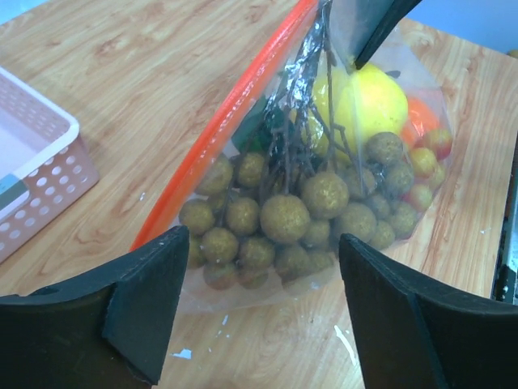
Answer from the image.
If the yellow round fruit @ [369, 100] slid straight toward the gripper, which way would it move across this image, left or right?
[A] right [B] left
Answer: B
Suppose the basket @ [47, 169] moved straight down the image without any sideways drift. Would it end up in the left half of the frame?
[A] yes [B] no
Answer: A
